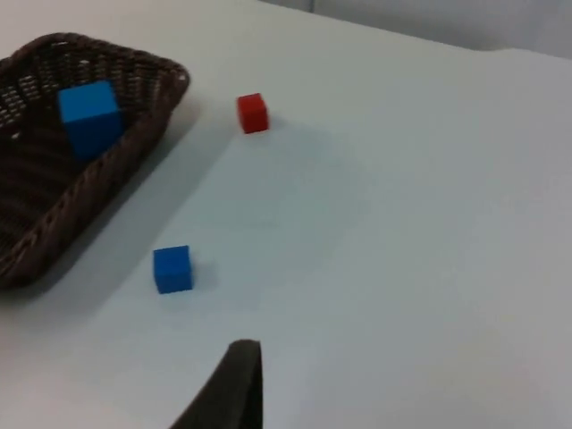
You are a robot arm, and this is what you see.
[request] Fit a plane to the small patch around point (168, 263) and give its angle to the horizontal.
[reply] 2 deg
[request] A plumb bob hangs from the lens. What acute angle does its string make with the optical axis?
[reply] 43 deg
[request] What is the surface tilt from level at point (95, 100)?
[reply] 2 deg
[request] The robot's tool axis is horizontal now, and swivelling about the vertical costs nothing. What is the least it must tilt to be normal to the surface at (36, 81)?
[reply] 17 deg
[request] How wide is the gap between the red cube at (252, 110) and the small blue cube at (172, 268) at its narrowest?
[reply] 18.7 centimeters
